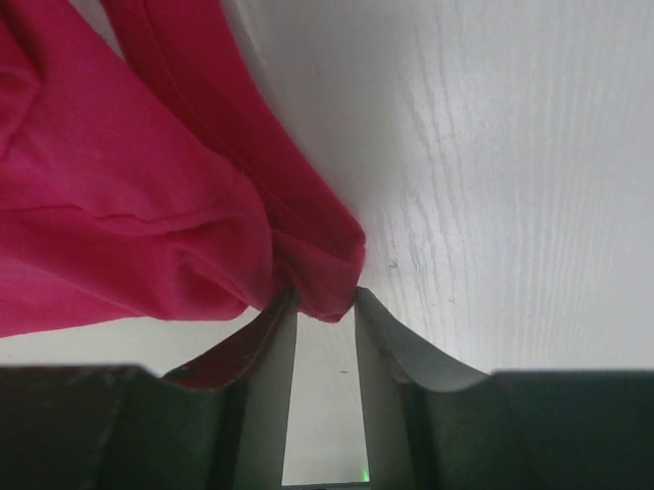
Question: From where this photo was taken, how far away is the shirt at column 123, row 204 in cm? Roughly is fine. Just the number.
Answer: 11

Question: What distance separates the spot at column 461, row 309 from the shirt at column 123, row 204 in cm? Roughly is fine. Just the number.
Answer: 14

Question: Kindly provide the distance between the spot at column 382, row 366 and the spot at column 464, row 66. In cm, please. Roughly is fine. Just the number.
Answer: 8

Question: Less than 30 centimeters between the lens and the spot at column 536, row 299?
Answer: yes

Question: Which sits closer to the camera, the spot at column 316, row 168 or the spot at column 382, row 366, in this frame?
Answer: spot at column 382, row 366

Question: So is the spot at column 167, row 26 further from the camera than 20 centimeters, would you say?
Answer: no

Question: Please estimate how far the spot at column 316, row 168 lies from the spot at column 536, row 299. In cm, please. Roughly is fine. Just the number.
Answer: 11

